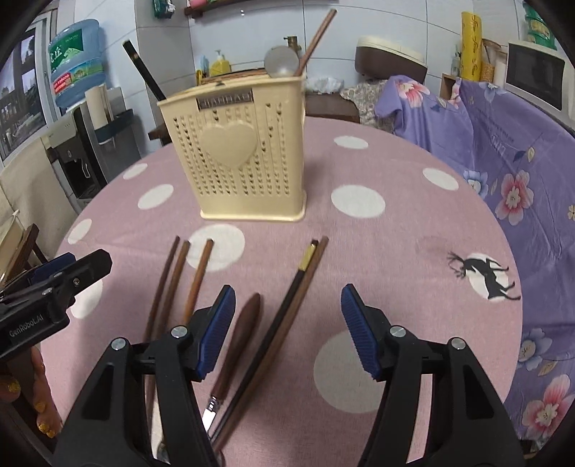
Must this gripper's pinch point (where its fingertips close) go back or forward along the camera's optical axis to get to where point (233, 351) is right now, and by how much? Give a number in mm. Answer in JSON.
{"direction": "forward", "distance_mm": 19}

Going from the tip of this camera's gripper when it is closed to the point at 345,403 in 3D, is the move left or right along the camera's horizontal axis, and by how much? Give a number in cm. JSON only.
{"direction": "right", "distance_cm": 3.9}

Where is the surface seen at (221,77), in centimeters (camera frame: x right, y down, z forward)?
(-21.6, -50.3, 56.6)

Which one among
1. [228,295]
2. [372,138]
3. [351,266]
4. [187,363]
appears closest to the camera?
[187,363]

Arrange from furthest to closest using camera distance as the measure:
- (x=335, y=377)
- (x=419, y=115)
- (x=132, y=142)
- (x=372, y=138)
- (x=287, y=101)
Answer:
1. (x=132, y=142)
2. (x=419, y=115)
3. (x=372, y=138)
4. (x=287, y=101)
5. (x=335, y=377)

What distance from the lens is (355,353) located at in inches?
5.67

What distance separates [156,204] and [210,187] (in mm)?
142

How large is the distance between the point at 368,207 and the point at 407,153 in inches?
8.53

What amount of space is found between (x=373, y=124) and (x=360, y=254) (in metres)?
0.539

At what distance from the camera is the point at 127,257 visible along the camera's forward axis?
22.8cm

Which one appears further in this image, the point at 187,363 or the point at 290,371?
the point at 290,371

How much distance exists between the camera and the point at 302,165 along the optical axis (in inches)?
8.26

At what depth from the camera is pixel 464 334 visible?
134mm

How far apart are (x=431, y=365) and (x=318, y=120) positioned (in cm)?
57.6

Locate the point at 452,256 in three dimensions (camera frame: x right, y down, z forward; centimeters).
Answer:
(18.3, 2.7, 19.6)

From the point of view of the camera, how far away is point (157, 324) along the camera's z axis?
0.545ft

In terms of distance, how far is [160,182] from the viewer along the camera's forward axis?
35.7cm

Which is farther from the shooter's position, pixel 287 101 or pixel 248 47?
pixel 248 47

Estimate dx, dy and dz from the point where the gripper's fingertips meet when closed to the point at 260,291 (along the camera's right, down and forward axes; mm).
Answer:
(-26, 16, 62)

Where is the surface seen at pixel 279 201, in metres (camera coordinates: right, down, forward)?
(-0.010, -0.033, 0.237)

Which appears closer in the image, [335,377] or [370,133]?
[335,377]

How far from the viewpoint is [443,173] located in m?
0.320

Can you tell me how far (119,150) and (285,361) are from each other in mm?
1020

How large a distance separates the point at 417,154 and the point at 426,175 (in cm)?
9.0

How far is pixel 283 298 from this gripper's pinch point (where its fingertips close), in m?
0.059

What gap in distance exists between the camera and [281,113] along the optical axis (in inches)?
6.53

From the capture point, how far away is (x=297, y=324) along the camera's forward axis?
0.543 ft
